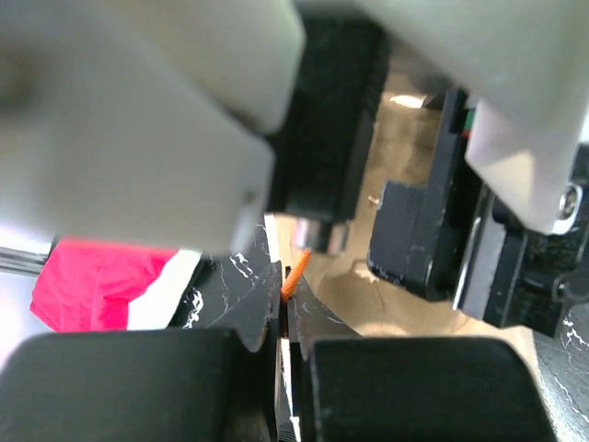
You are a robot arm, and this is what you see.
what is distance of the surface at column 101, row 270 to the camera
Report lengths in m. around 0.524 m
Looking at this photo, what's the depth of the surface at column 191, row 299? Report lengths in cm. around 53.5 cm
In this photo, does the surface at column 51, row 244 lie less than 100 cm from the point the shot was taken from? yes
